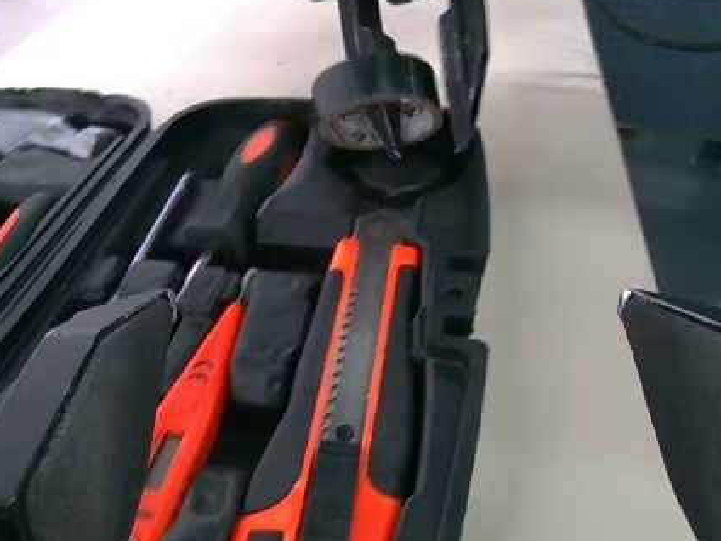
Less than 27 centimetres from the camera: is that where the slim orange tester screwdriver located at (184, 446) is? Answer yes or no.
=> yes
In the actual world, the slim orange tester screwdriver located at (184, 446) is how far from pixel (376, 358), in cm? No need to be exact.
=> That's roughly 6 centimetres.
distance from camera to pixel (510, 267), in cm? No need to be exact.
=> Looks like 25 centimetres.
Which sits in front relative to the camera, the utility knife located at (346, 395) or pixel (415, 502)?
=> Pixel (415, 502), I think.
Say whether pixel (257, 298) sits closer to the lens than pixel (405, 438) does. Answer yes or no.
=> no
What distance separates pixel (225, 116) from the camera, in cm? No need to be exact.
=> Maybe 30 centimetres.
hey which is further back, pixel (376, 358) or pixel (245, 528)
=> Pixel (376, 358), by depth.
